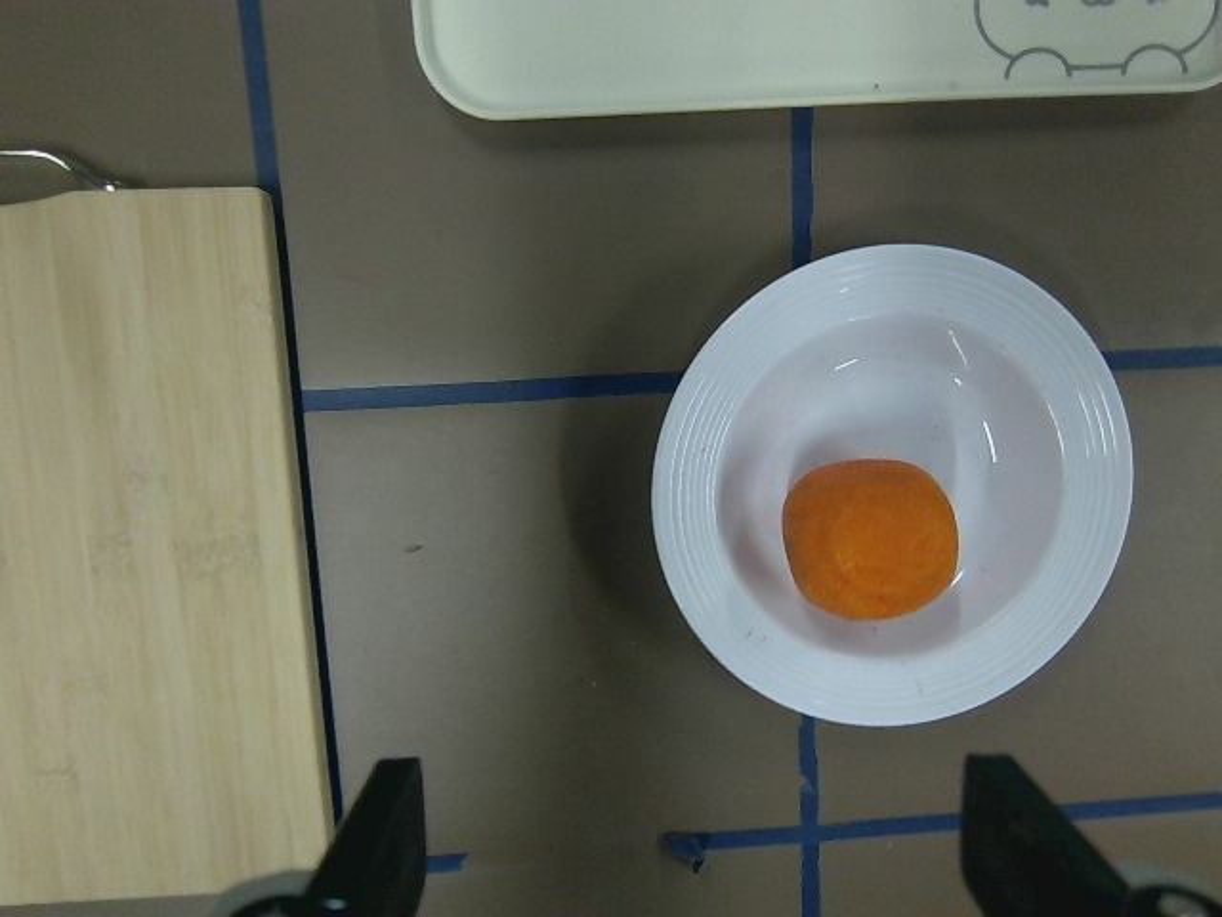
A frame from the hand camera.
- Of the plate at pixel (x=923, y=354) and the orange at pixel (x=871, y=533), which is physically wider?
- The plate.
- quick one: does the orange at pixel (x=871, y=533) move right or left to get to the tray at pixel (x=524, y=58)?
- Left.
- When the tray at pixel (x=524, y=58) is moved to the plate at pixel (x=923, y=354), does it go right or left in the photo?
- Right.
